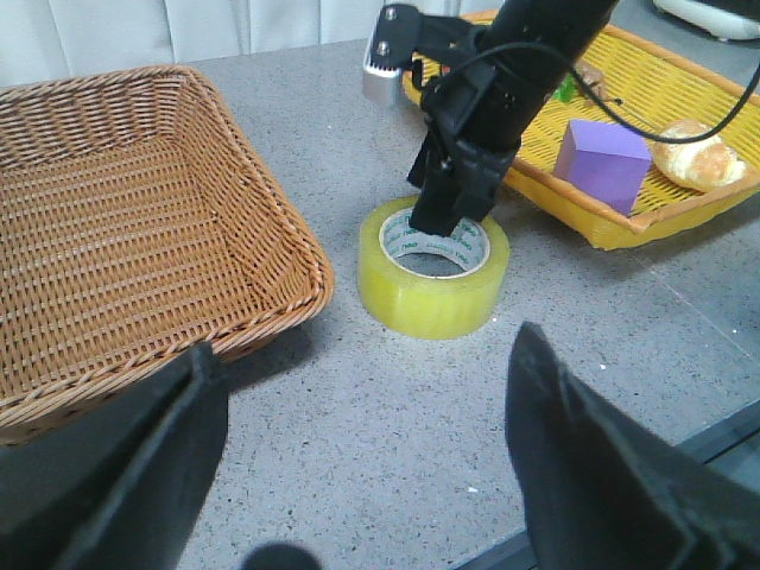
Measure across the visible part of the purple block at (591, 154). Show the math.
Physical size ≈ 7.2 cm
Edges: (563, 140), (643, 180)
Apparent size = √((643 - 563)² + (180 - 140)²) = 89 px
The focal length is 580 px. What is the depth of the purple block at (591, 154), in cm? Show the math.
Distance from the camera = focal length · physical size / apparent size = 580 · 7.2 / 89 = 46.9 cm
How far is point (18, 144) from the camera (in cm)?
50.8
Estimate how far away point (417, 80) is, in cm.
36.9
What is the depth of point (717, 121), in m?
0.599
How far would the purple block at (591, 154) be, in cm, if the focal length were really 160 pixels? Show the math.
Distance from the camera = focal length · physical size / apparent size = 160 · 7.2 / 89 = 12.9 cm
